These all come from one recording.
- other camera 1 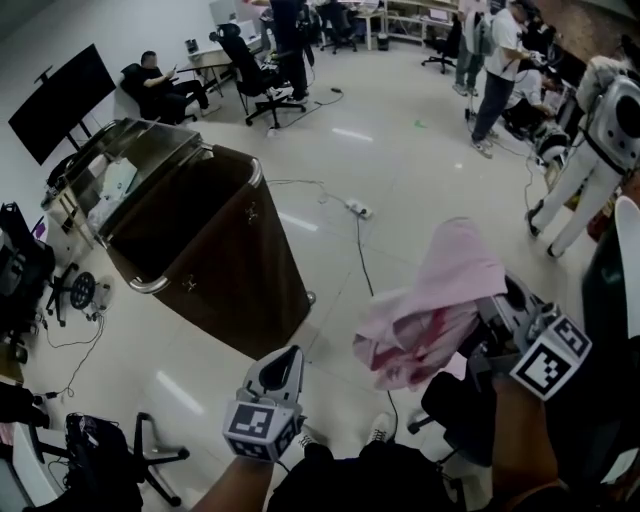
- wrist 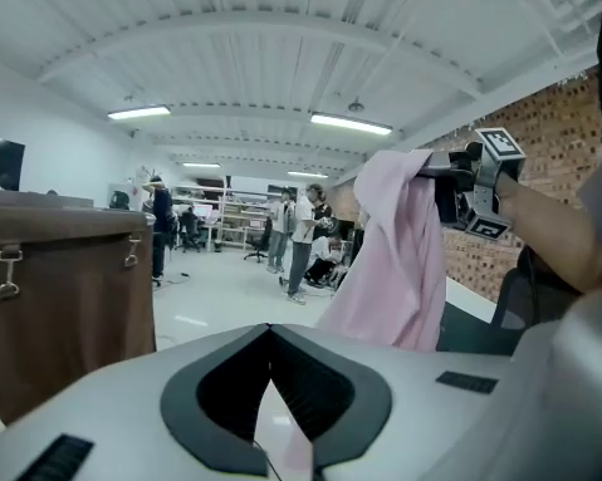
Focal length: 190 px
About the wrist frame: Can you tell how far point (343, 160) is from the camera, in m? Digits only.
4.57
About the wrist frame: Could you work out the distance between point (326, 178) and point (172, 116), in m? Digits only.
4.20
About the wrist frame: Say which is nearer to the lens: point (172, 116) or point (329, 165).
point (172, 116)
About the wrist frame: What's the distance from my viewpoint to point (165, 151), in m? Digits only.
4.18
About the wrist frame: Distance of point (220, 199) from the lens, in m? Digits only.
4.69
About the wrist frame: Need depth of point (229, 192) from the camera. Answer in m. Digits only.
4.76
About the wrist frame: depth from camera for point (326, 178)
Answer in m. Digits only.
5.39
